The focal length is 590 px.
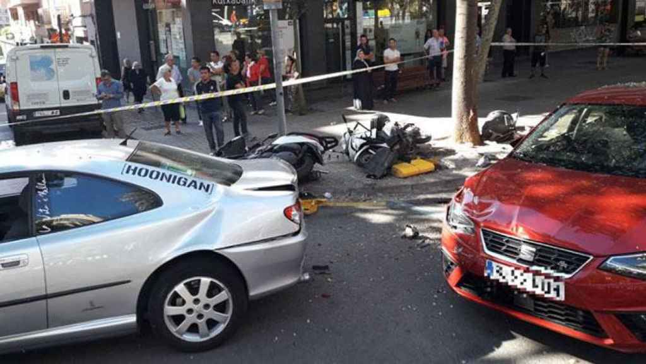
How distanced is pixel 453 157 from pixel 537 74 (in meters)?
12.4

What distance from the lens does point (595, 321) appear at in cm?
349

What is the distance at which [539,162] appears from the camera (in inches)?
189

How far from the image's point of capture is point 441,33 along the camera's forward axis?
18.5 m

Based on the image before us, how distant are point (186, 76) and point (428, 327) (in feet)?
50.8

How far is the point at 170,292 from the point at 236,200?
771 mm

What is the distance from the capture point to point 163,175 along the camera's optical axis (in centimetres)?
413

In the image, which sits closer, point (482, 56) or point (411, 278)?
point (411, 278)

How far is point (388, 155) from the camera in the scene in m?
8.41

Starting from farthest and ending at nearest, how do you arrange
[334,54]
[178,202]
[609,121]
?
[334,54]
[609,121]
[178,202]

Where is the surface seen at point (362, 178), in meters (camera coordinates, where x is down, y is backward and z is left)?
(-0.05, -8.36, -0.56)

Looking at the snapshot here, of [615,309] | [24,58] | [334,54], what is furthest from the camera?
[334,54]

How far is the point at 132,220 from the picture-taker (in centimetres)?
386

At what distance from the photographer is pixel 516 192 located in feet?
13.9

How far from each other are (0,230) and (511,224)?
129 inches

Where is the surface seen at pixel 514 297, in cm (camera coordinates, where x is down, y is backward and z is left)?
(75, -381, -123)

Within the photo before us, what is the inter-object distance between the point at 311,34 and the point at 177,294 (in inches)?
605

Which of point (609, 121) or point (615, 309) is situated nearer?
point (615, 309)

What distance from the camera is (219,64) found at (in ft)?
48.8

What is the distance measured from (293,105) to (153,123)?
3.58m

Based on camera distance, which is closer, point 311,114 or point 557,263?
point 557,263

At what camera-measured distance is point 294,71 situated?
49.9ft

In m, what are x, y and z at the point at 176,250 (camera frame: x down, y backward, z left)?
(0.45, -3.90, 0.96)
